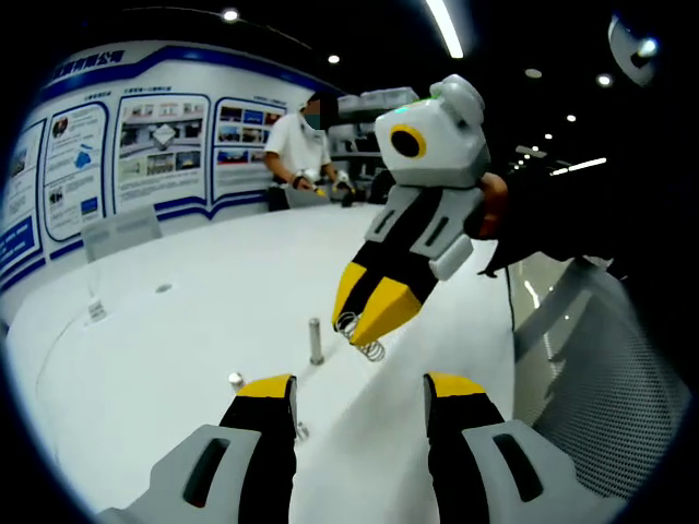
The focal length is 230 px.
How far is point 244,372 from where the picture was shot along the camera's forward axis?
21.7 centimetres

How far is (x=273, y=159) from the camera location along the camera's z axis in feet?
4.117

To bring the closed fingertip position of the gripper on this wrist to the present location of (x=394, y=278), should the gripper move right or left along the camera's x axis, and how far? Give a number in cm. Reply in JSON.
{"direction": "right", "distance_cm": 2.0}

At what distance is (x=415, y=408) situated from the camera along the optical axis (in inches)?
7.51

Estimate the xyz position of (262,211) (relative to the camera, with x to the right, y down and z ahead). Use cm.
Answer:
(-110.6, -67.9, 255.3)

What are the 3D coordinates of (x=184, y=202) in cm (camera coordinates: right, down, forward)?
(-159.4, -61.0, 165.9)

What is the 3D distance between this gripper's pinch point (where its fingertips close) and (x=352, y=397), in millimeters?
113

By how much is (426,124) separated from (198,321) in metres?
0.373

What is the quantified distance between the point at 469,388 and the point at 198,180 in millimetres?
2417

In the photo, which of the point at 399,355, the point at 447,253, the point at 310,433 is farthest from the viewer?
the point at 399,355

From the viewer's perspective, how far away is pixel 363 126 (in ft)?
9.337

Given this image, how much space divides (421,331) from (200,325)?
325mm

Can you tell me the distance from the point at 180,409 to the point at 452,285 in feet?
1.654

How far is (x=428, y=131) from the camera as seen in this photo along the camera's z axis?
121 millimetres

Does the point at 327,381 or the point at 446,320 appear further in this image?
the point at 446,320

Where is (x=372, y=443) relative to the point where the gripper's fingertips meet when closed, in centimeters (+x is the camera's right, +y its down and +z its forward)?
(1.2, 9.1, 4.0)

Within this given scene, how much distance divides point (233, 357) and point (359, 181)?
2776 millimetres

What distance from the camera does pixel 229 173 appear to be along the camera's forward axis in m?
2.001

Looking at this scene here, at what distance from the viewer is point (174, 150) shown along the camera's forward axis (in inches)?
54.18

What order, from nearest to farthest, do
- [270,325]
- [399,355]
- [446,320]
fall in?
[399,355] → [270,325] → [446,320]

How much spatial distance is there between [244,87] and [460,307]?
274.6 cm

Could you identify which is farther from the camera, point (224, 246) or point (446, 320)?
point (224, 246)

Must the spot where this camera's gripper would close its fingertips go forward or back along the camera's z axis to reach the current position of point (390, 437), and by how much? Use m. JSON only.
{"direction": "forward", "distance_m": 0.046}

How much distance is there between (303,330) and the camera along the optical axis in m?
0.304

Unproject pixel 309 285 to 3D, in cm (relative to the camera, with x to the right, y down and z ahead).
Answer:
(-8.6, 3.3, 43.2)

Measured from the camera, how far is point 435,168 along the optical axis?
14.3 cm

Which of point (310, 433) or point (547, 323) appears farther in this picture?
point (547, 323)
